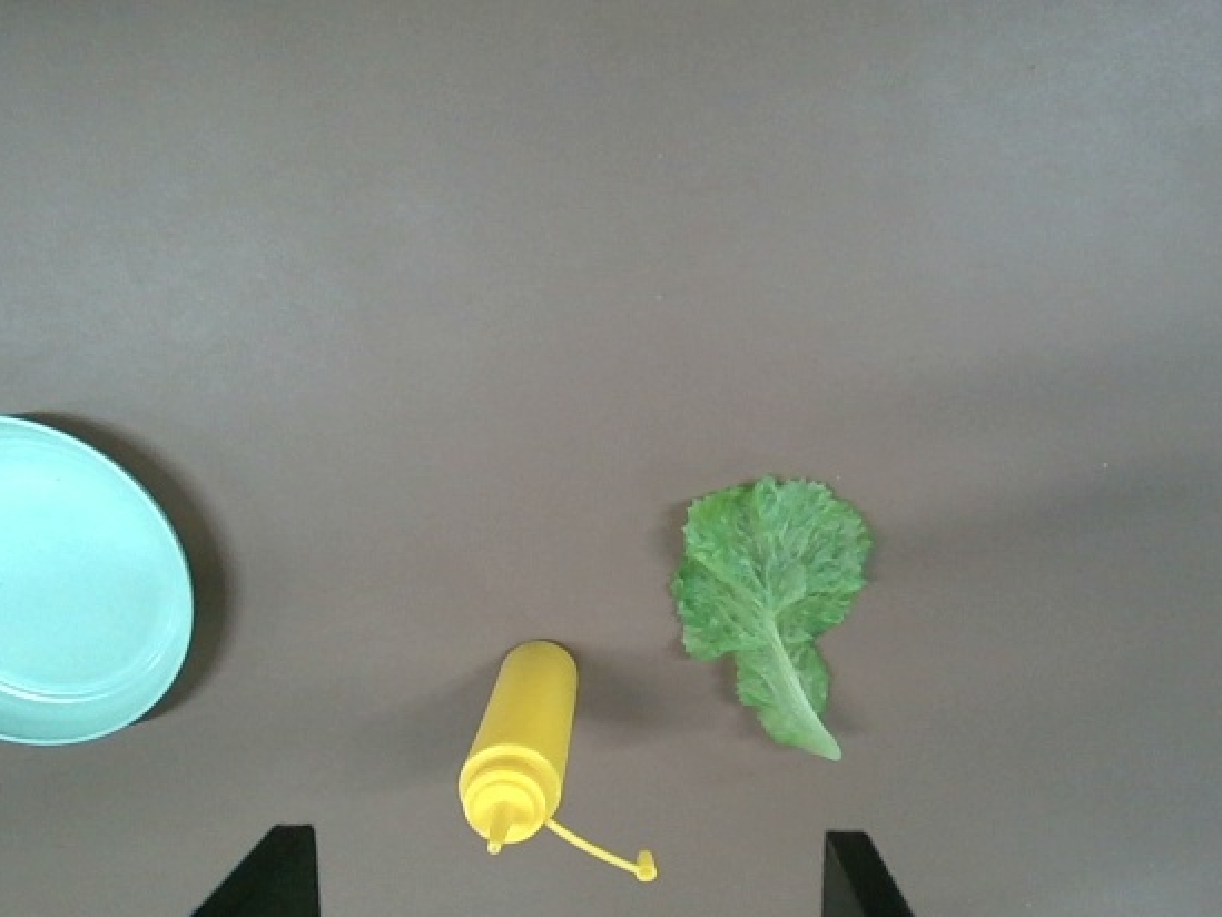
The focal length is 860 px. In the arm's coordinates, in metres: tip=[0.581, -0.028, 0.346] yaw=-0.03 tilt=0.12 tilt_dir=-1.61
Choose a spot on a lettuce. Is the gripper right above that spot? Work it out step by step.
Lettuce: at (775, 588)
Spot straight below the gripper: (610, 498)
Error right in the image ~ 0.095 m
Error up in the image ~ -0.049 m
Image right, in the arm's axes = (cos(yaw), sin(yaw)) = (cos(-0.03), sin(-0.03)) = (1.000, -0.030)
Image up, in the arm's axes = (-sin(yaw), cos(yaw)) = (0.030, 1.000)
Move = error right * image right + error up * image up = 0.095 * (1.000, -0.030) + (-0.049) * (0.030, 1.000) = (0.094, -0.052) m
New position = tip + move = (0.581, -0.028) + (0.094, -0.052) = (0.675, -0.080) m
Length of the move = sqrt(0.094**2 + (-0.052)**2) = 0.107 m
Lined up (within 0.02 m)? 0.107 >= 0.02, so no
